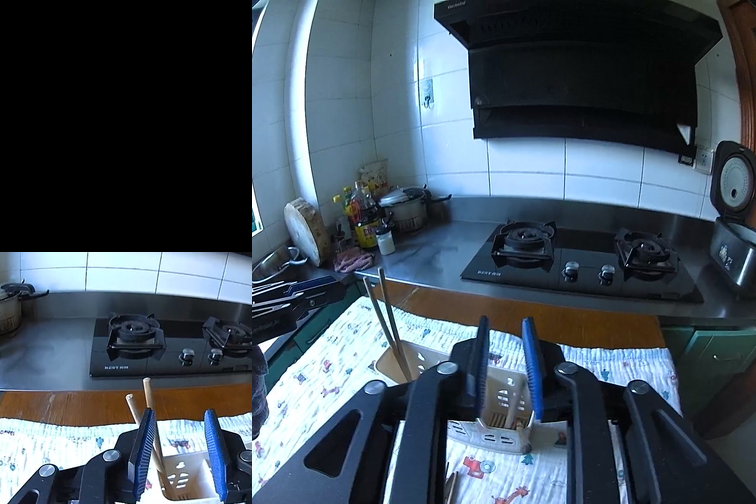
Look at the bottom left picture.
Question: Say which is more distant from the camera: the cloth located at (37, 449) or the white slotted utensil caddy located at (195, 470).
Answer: It's the cloth.

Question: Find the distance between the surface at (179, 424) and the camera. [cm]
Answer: The camera is 44.7 centimeters from the surface at (179, 424).

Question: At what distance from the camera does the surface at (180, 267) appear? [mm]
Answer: It's 880 millimeters away.

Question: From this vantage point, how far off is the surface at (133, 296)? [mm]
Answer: 936 millimeters or so.

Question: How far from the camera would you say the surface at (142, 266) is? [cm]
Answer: The camera is 87.6 centimeters from the surface at (142, 266).

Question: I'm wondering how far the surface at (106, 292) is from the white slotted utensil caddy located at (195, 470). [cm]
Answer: Close to 85.0 centimeters.

